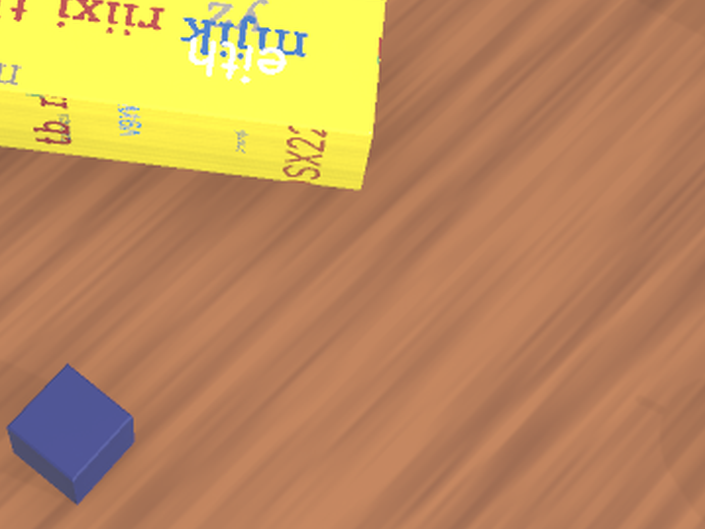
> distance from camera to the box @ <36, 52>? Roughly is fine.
About 50 cm.
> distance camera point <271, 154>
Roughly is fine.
I'd say 51 cm.
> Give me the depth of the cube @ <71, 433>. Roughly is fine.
It's roughly 47 cm from the lens.
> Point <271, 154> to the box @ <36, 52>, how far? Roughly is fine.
Roughly 7 cm in a straight line.
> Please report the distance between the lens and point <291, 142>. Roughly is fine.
Point <291, 142> sits about 51 cm away.
